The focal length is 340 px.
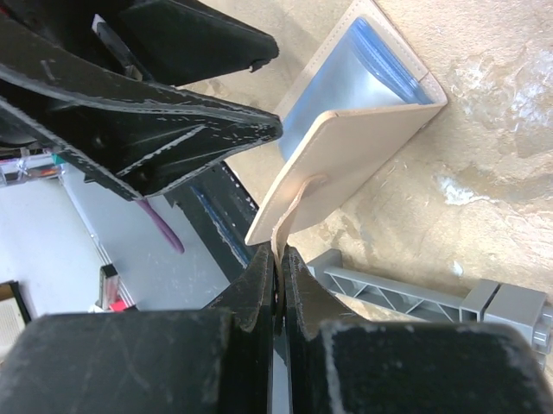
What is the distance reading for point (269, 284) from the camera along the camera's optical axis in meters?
0.098

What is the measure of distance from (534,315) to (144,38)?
23.0 cm

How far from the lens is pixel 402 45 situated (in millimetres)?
176

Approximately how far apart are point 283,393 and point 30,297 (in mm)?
2390

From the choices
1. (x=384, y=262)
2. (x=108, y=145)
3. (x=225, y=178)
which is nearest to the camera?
(x=108, y=145)

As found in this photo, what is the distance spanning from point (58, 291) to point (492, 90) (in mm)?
2645

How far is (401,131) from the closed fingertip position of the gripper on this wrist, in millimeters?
85

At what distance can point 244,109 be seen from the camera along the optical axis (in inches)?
5.94

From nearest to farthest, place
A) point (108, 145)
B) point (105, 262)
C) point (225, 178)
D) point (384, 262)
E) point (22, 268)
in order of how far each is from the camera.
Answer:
point (108, 145) < point (384, 262) < point (225, 178) < point (105, 262) < point (22, 268)

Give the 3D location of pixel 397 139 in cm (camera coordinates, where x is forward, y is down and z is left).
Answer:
(17.5, -3.8, -5.9)

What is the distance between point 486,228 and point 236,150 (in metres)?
0.135

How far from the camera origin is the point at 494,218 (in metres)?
0.170

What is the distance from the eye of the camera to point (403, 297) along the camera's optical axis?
0.665 ft

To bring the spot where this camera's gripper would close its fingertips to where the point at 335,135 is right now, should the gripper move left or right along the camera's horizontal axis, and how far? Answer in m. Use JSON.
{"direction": "right", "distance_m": 0.022}

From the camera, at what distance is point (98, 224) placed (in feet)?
2.365

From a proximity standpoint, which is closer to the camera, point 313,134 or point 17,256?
point 313,134

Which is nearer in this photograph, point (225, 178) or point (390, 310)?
point (390, 310)

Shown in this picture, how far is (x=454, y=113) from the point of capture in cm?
16.9

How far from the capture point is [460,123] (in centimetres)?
16.8

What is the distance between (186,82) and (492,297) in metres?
0.205

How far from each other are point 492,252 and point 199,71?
0.618 feet

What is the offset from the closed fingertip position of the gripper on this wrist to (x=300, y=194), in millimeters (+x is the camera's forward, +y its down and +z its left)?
(10, -26, -9)

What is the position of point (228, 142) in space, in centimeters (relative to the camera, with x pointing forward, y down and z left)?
(16.4, -3.4, 2.6)

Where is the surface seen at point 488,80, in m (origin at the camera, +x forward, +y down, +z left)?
(0.154, -0.060, -0.094)

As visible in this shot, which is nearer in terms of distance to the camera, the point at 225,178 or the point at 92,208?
the point at 225,178

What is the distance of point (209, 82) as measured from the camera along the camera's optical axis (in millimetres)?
305

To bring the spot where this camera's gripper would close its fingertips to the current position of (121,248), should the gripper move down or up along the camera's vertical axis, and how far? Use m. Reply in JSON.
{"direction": "down", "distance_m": 0.053}
